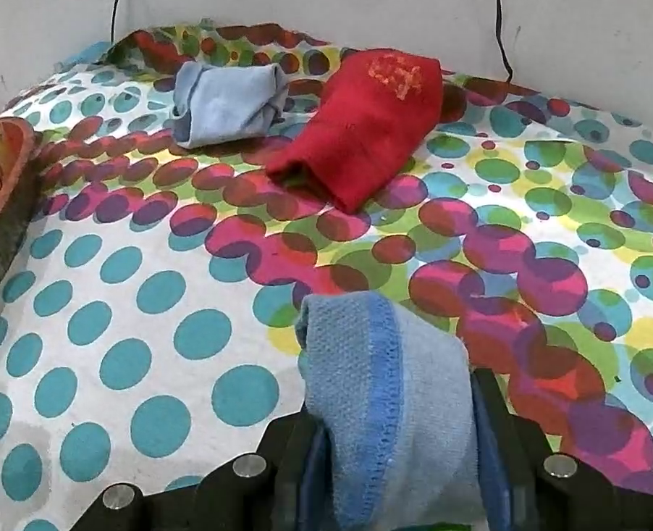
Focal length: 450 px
More than 0.6 m between the camera and the surface at (144, 192)? Write 1 for yes and 0 for no.
Answer:
0
Need the farther of the surface at (178, 170) and the surface at (630, 299) from the camera.
Answer:
the surface at (178, 170)
Depth comparison between the surface at (360, 496) and the surface at (82, 461): which is farther?
Answer:
the surface at (82, 461)
What distance separates the surface at (169, 259) from the camera? A rough figure will do.
Answer:
0.20 m
Depth reading at the surface at (471, 346)? A rough figure will do.
Answer:
0.15 m
how far apart the surface at (471, 346) and the surface at (144, 192)
A rough figure will do.
Answer:
0.20 m
